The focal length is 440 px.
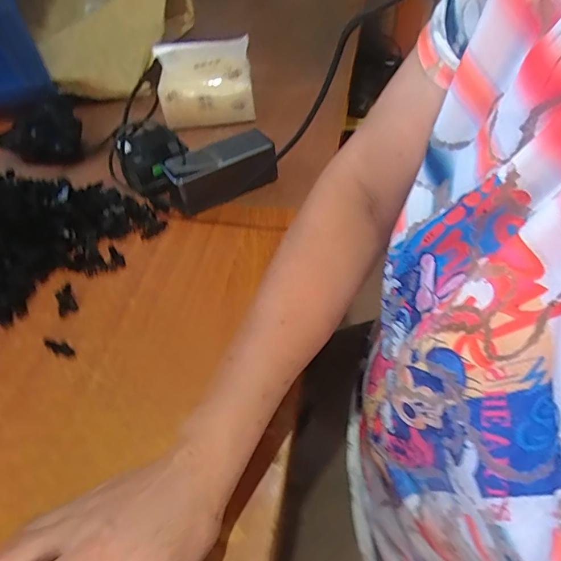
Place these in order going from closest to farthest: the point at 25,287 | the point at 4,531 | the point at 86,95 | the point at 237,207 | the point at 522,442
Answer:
the point at 522,442 → the point at 4,531 → the point at 25,287 → the point at 237,207 → the point at 86,95

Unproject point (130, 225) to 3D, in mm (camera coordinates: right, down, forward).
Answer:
(-175, -64, 508)

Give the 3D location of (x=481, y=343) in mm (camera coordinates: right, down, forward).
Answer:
(98, 31, 213)

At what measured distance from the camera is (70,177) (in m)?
0.573

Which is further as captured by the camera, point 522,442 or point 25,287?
point 25,287

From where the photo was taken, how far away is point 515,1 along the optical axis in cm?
19.8

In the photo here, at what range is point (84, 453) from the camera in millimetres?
346

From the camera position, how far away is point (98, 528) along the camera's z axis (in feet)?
0.836

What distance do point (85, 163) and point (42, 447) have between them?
40.8cm

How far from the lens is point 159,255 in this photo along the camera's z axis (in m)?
0.481

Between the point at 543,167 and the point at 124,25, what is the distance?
0.813 metres

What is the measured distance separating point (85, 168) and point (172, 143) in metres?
0.152

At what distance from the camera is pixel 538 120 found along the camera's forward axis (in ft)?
0.651

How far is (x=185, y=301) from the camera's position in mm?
436

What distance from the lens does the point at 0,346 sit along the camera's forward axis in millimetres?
417

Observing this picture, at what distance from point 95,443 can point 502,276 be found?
1.049 feet

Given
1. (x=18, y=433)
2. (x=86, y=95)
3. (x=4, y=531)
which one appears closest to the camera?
(x=4, y=531)

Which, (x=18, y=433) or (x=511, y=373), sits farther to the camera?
(x=18, y=433)

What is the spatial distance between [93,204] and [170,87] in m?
0.219

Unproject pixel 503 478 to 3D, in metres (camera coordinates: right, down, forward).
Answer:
(0.097, 0.086, 0.190)

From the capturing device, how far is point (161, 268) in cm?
46.9

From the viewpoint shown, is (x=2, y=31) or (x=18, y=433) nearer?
(x=18, y=433)

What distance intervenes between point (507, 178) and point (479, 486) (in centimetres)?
14.3
